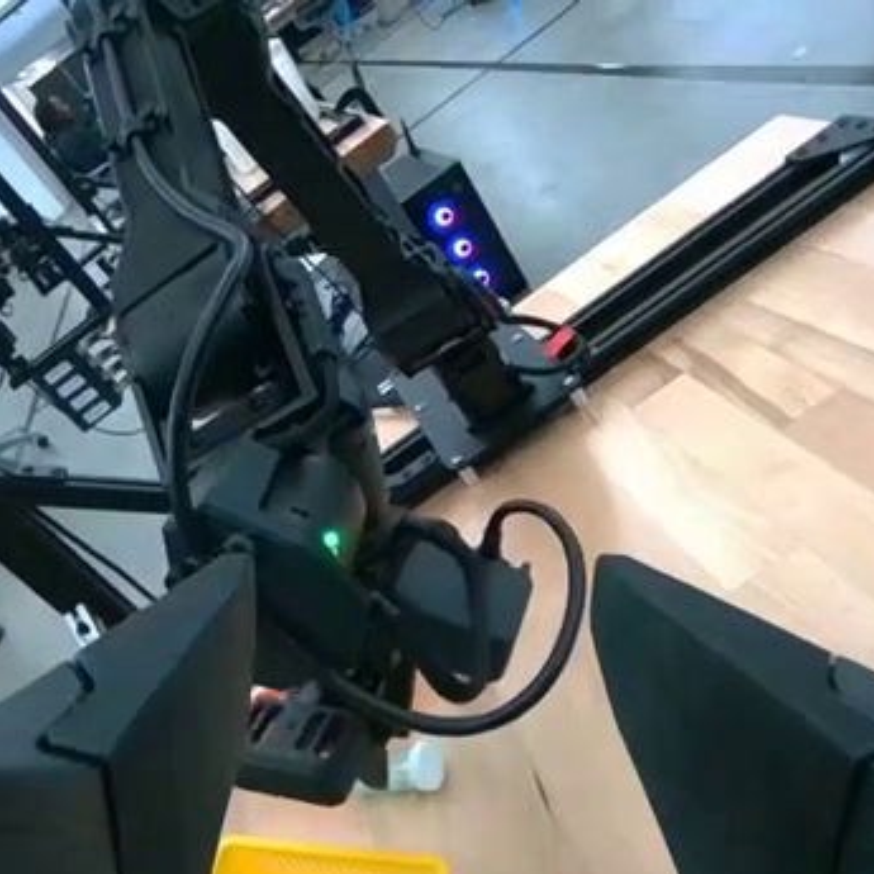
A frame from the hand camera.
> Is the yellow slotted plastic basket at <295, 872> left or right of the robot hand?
Left
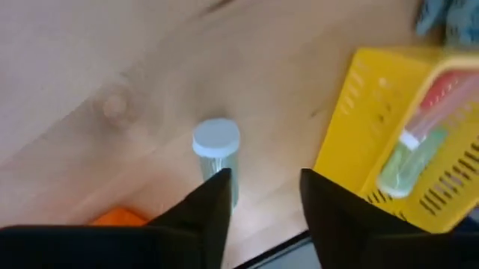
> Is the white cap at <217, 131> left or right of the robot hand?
Left
